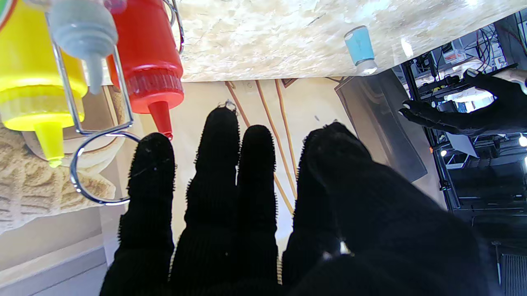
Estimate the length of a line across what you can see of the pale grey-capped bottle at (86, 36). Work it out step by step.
Actual span ≈ 2.1 cm
Opposite edges: (65, 52), (113, 18)
Span in pixels = √((113 − 65)² + (52 − 18)²) = 59 px
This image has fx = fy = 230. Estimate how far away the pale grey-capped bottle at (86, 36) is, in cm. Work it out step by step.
Distance from the camera = focal length × actual span ÷ span in pixels = 230 × 2.1 ÷ 59 = 8.2 cm
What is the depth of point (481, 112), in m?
0.36
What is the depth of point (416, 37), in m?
0.61
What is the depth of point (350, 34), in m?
0.45
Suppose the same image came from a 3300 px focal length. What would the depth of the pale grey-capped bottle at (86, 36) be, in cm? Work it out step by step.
Distance from the camera = focal length × actual span ÷ span in pixels = 3300 × 2.1 ÷ 59 = 117.5 cm
